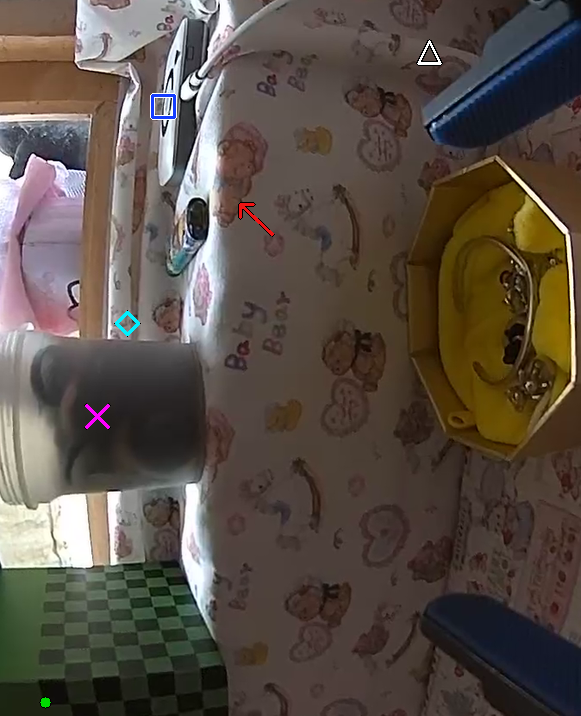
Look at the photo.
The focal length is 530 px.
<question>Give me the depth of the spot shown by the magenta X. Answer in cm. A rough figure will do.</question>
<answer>24 cm</answer>
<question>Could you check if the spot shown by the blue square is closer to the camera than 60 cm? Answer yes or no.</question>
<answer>yes</answer>
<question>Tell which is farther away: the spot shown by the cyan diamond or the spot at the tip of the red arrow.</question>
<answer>the spot shown by the cyan diamond</answer>
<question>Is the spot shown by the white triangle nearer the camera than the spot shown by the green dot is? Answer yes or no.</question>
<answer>no</answer>
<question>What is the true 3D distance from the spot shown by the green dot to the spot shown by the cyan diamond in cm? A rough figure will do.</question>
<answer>23 cm</answer>
